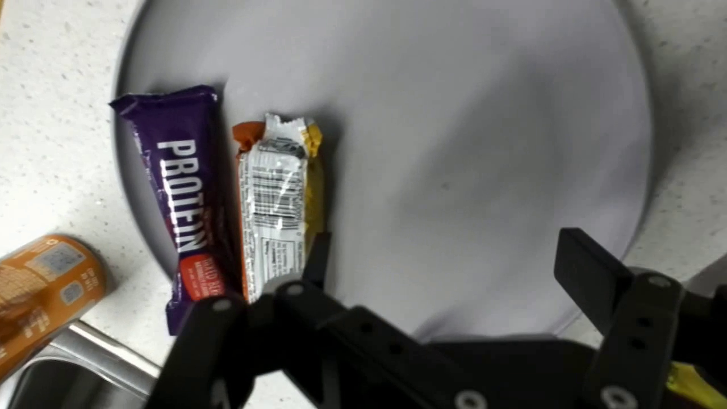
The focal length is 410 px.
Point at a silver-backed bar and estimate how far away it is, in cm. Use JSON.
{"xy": [275, 210], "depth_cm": 20.4}
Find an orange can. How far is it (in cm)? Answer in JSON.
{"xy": [48, 297], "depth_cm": 23.4}
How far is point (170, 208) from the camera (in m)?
0.21
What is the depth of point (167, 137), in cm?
20.3
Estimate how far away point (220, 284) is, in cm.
22.8
